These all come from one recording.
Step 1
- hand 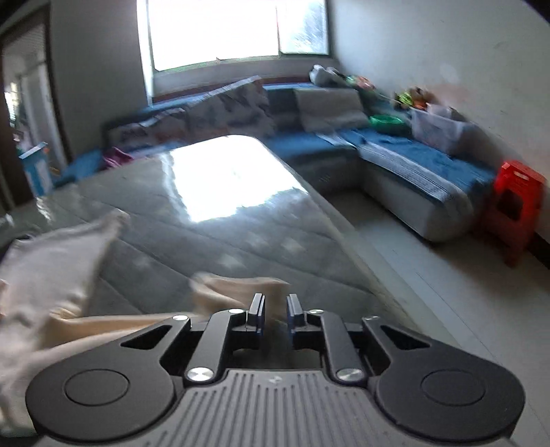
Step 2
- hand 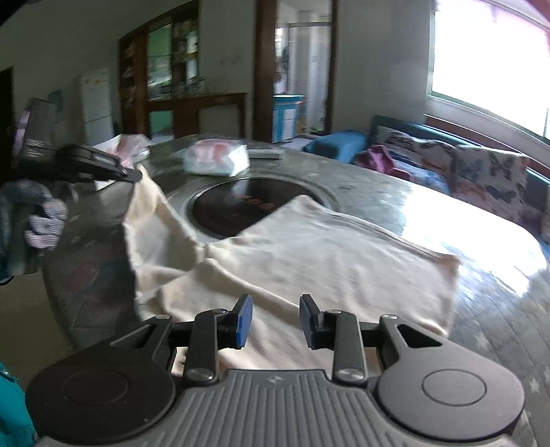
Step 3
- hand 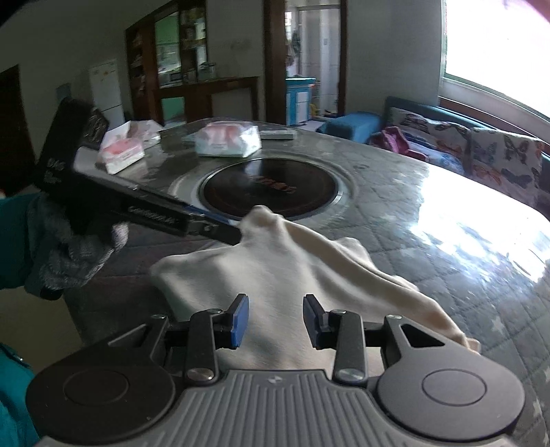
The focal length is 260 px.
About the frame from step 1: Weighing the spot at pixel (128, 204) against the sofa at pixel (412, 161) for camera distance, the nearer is the spot at pixel (128, 204).
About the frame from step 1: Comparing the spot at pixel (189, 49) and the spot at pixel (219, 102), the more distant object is the spot at pixel (189, 49).
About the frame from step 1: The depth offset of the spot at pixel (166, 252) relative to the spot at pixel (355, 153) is -4.1 feet.
